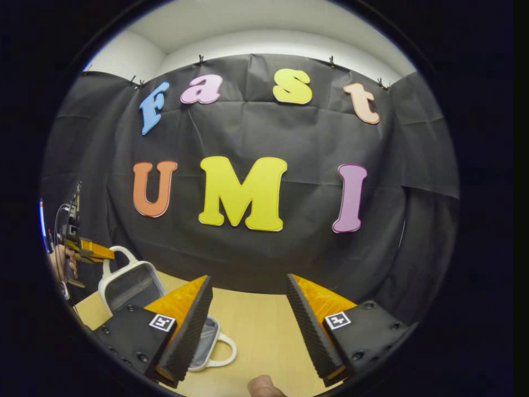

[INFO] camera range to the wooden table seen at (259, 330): 0.500 m
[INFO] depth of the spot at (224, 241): 0.740 m
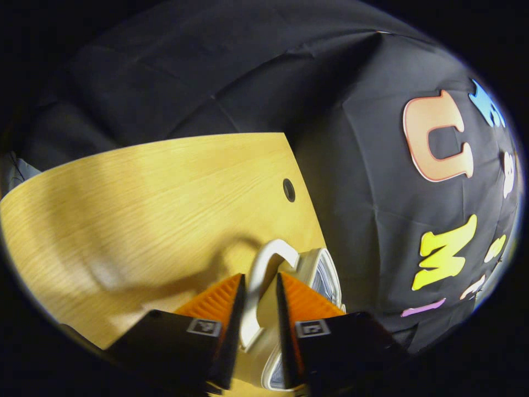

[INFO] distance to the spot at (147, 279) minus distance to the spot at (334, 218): -0.377 m
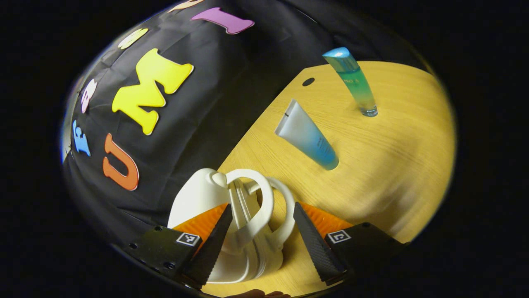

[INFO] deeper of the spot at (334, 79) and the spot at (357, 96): The spot at (334, 79)
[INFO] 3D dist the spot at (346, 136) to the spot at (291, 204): 0.149 m
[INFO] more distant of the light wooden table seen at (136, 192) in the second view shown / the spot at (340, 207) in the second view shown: The spot at (340, 207) in the second view shown
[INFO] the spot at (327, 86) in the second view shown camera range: 0.324 m
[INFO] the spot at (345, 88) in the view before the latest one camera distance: 0.310 m
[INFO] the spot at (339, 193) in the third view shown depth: 0.149 m
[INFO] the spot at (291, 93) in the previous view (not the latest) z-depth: 0.364 m
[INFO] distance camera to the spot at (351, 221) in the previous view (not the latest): 0.440 m
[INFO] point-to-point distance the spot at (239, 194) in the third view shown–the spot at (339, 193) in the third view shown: 0.146 m
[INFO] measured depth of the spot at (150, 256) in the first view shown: 0.798 m
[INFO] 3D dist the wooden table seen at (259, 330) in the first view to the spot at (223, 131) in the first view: 0.931 m
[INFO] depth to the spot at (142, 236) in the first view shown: 0.794 m
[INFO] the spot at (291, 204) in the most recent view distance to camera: 0.159 m
